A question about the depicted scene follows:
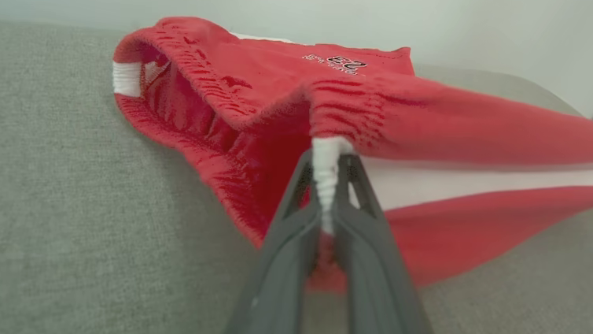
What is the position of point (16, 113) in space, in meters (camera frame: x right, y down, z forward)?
(-0.137, -0.027, 0.193)

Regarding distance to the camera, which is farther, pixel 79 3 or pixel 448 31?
pixel 448 31

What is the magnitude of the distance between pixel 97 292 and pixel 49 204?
4.6 cm

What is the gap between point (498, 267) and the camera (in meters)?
0.226

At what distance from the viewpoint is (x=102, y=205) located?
16.9 centimetres

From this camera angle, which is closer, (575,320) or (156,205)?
(156,205)

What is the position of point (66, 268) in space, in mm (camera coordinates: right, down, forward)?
(-84, 37, 145)

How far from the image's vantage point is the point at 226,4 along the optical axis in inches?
18.01

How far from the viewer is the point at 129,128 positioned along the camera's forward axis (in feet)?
0.693

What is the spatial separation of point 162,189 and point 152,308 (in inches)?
2.31

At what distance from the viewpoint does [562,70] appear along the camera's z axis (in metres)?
0.857

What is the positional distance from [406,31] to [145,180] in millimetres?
526

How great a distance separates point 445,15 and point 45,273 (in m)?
0.638

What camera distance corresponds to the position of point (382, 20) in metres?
0.560

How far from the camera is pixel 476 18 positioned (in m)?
0.634

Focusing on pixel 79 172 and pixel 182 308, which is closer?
pixel 182 308

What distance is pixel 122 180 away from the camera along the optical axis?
0.182 meters

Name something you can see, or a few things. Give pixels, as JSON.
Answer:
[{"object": "elastic waistband", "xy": [329, 157]}, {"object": "garment", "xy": [259, 78]}]
